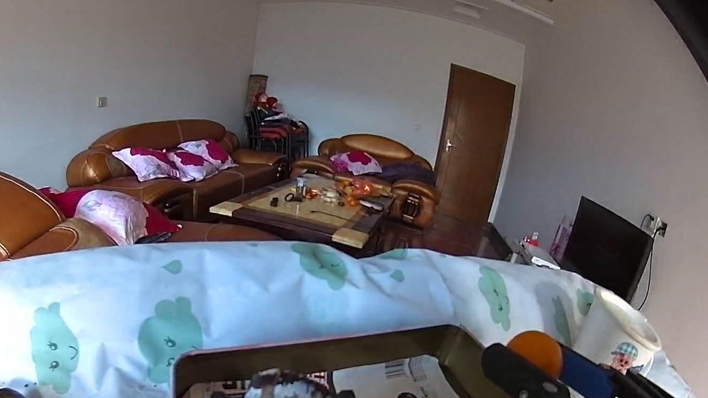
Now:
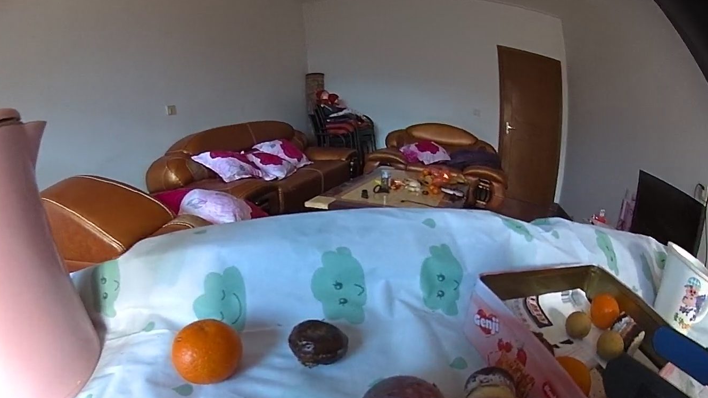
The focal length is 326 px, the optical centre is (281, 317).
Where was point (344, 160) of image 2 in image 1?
[271, 165]
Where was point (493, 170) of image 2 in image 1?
[424, 185]
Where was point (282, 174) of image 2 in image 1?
[200, 175]
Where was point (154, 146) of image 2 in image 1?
[79, 138]
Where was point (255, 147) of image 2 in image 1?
[180, 146]
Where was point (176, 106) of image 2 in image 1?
[107, 98]
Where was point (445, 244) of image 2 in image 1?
[185, 297]
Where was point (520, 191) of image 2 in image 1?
[453, 208]
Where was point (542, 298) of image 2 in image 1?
[338, 374]
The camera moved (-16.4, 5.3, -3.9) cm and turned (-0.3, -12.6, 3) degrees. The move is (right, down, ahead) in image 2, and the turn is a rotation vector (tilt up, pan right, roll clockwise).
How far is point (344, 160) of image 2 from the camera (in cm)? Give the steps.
In image 1: (271, 165)
Lens distortion: too large to triangulate
Depth ~ 306.6 cm
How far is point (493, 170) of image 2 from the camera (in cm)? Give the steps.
In image 1: (424, 185)
Lens distortion: too large to triangulate
Depth ~ 256.8 cm
